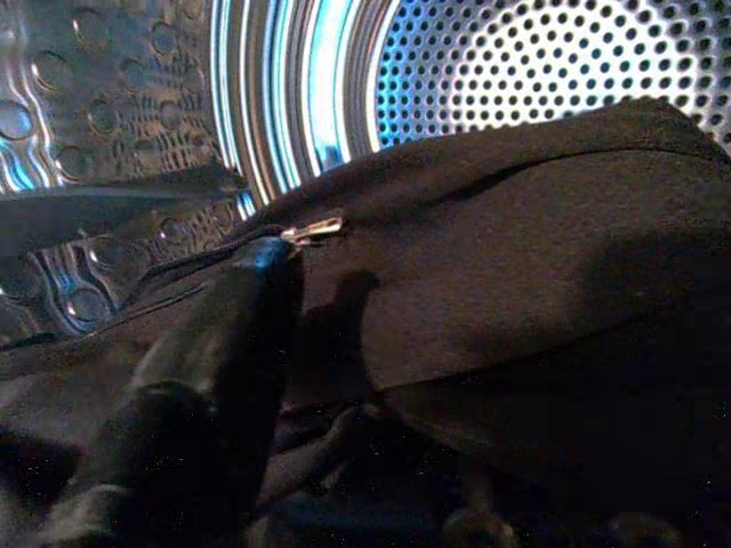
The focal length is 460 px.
What's the z-distance of the perforated steel drum at column 549, row 56 from the camera?
A) 39.5cm
B) 60.9cm
C) 93.9cm
D) 25.6cm
Answer:
A
Relative to the camera, is the surface at column 334, row 323 nearer than the surface at column 169, row 133?
A) No
B) Yes
Answer:
B
Depth estimate for the dark zippered garment at column 514, row 262, please.
A) 4.2cm
B) 9.1cm
C) 1.9cm
Answer:
B
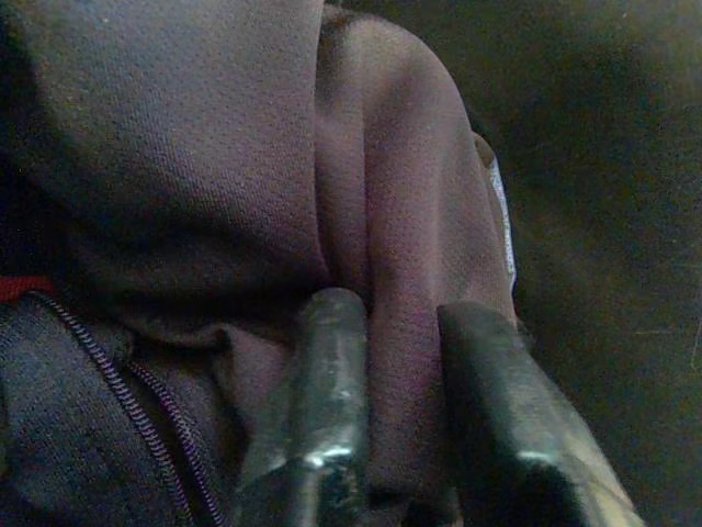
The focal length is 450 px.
What's the z-distance of the dark maroon garment at column 219, row 143 from the camera?
A) 5.2cm
B) 8.4cm
Answer:
B
Relative to the camera, is the surface at column 170, row 101 nearer than the surface at column 352, row 41?
A) No
B) Yes
Answer:
B
Depth estimate for the surface at column 213, row 378, please.
A) 10.0cm
B) 15.5cm
Answer:
A
